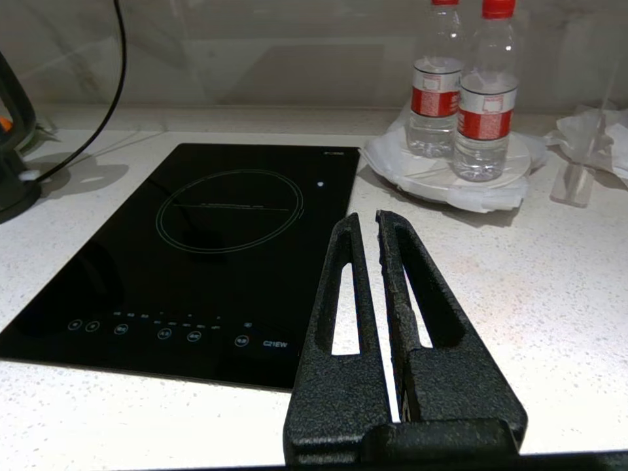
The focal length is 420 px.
Q: What distance separates pixel 506,45 from the camera?
A: Approximately 42.8 cm.
Q: Pixel 571,308 is how far from the camera?
A: That's 39.0 cm.
Q: i need the depth for pixel 553,91
A: It's 61.9 cm away.
Q: What is the depth value of pixel 581,419?
A: Close to 31.0 cm.
